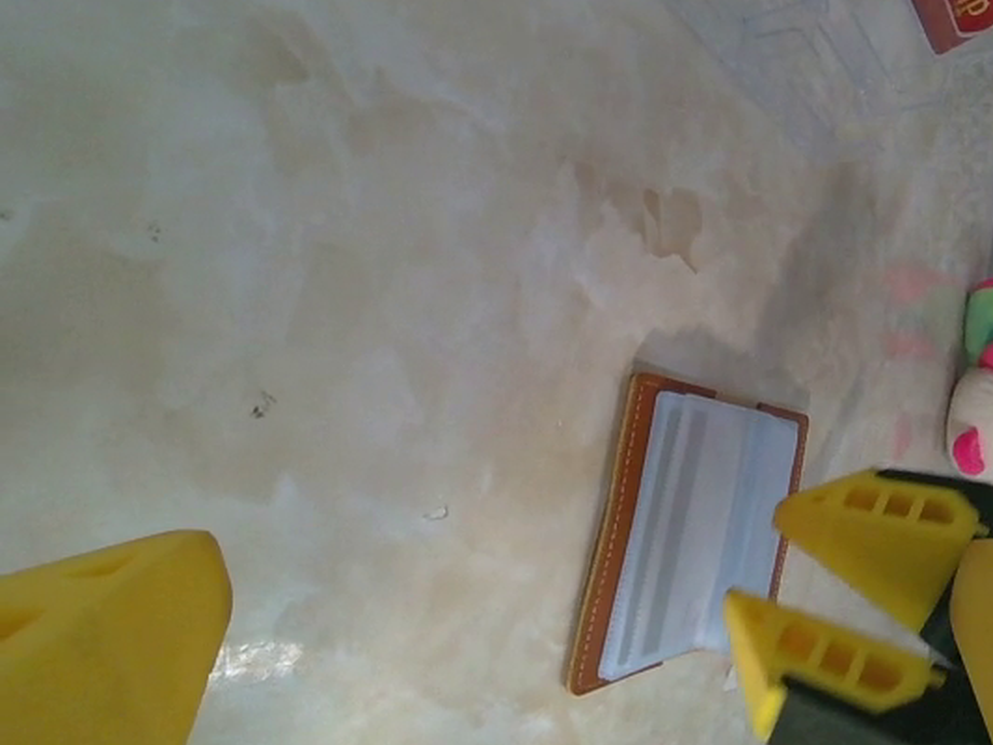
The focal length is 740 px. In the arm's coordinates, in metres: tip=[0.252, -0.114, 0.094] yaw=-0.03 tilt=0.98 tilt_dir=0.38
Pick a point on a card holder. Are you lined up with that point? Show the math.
Card holder: pixel (688, 548)
Going straight down, the gripper lands at: (250, 452)
Offset right in the image ~ 0.153 m
Offset up in the image ~ -0.071 m
Image right, in the arm's axes = (cos(yaw), sin(yaw)) = (cos(-0.03), sin(-0.03)) = (1.000, -0.030)
Image up, in the arm's axes = (-sin(yaw), cos(yaw)) = (0.030, 1.000)
Move = offset right * image right + offset up * image up = 0.153 * (1.000, -0.030) + (-0.071) * (0.030, 1.000) = (0.151, -0.076) m
Target = tip + move = (0.252, -0.114) + (0.151, -0.076) = (0.403, -0.190) m
Distance to move = sqrt(0.151**2 + (-0.076)**2) = 0.169 m
Lined up (within 0.02 m)? 0.169 >= 0.02, so no
